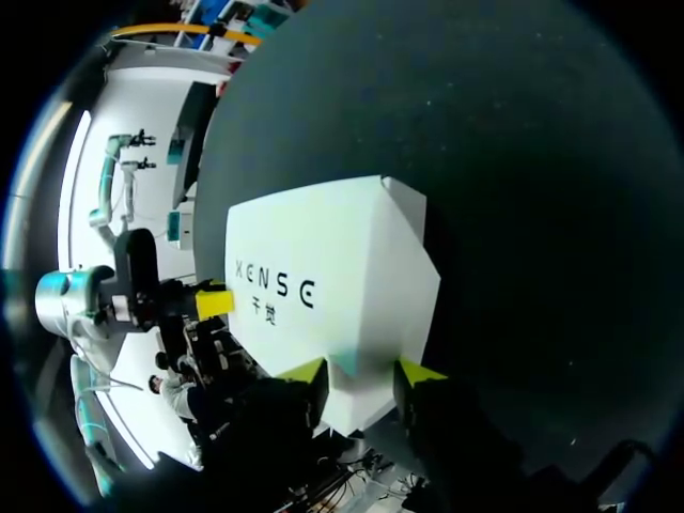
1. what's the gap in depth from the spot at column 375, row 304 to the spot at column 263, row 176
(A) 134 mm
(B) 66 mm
A
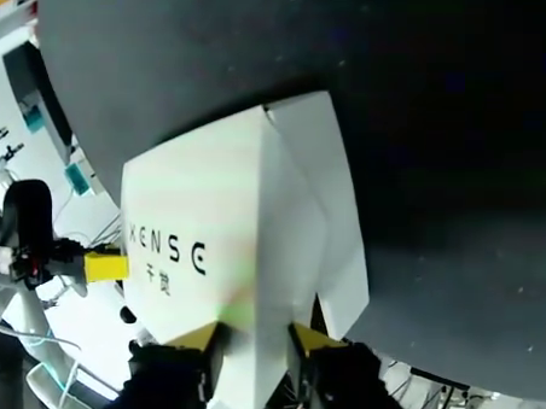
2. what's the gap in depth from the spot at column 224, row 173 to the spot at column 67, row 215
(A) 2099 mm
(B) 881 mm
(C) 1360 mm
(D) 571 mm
A
